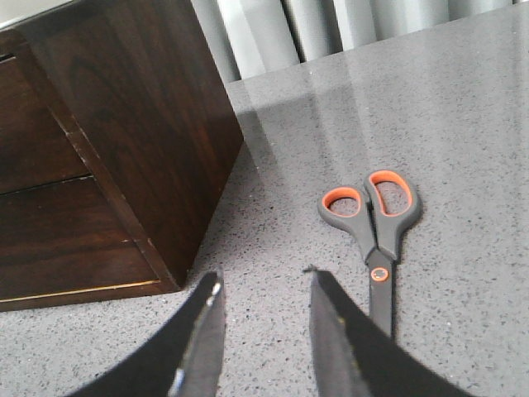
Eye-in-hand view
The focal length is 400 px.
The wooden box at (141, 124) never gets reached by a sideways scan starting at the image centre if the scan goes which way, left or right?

Right.

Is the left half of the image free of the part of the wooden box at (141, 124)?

No.

